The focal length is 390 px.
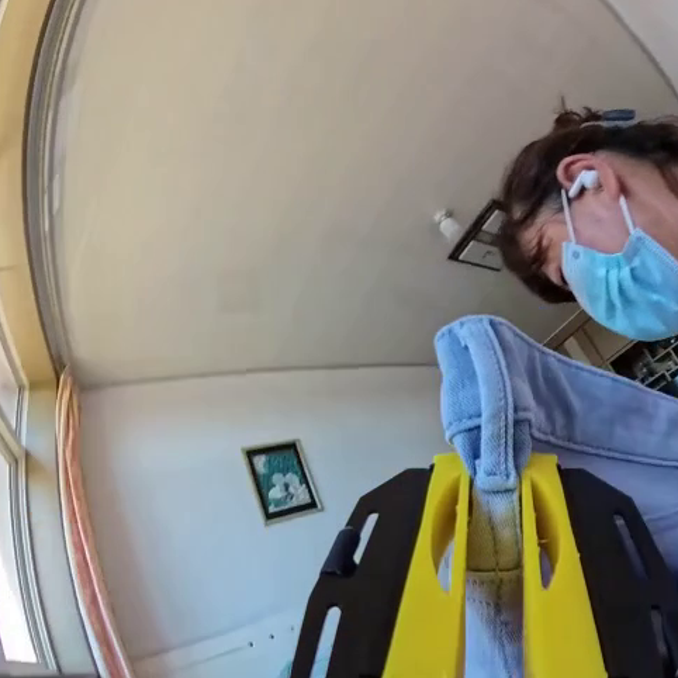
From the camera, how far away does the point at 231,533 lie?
2.92 metres

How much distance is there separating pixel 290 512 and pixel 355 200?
2476mm

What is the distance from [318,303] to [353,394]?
3.663 feet

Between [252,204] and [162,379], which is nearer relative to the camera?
[252,204]

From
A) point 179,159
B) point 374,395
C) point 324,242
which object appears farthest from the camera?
point 374,395

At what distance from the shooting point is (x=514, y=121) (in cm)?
240.3

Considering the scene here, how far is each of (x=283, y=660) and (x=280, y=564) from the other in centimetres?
76.7

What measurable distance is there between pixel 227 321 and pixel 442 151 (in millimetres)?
2046

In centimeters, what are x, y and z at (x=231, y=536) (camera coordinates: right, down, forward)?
(-95.1, 148.3, 291.2)

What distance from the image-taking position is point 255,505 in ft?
10.26

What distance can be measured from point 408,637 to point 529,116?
10.058ft

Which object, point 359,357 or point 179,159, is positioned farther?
point 359,357

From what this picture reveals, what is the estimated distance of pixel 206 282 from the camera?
9.772 feet

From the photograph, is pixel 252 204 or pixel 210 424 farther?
pixel 210 424

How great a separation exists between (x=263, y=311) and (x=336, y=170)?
4.212 ft

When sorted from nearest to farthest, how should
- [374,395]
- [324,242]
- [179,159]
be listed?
[179,159]
[324,242]
[374,395]

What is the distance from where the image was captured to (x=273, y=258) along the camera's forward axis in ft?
9.77

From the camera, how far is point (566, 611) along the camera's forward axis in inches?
2.05

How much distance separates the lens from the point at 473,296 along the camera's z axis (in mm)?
3812

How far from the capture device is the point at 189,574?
2.64 m

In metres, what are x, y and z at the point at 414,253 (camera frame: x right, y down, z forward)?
(0.579, -0.709, 3.236)

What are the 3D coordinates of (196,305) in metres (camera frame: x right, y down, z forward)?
(-1.110, -0.292, 3.104)

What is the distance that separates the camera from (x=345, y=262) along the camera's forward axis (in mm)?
3166
